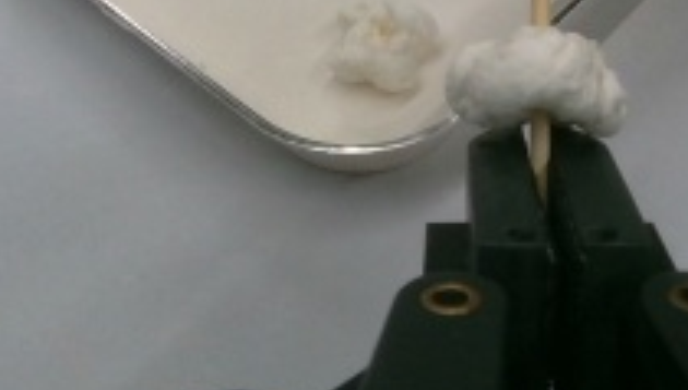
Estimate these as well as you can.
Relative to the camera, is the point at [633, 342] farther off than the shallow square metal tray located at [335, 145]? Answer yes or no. No
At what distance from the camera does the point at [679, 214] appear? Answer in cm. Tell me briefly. The estimated depth of the point at [679, 214] from the camera is 15.0 centimeters.
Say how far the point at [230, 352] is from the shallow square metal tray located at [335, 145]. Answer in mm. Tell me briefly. The point at [230, 352] and the shallow square metal tray located at [335, 145] are 44 millimeters apart.
